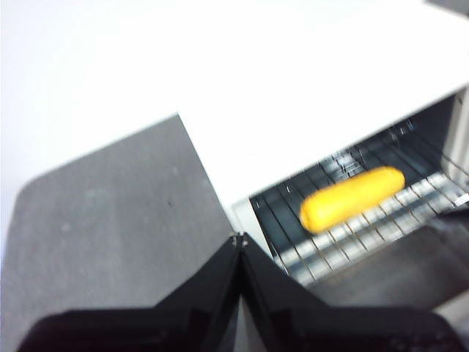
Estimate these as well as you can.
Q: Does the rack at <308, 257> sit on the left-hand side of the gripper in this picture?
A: No
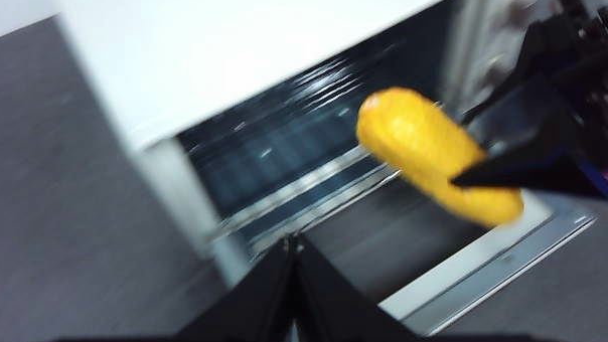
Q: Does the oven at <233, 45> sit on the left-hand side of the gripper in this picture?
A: Yes
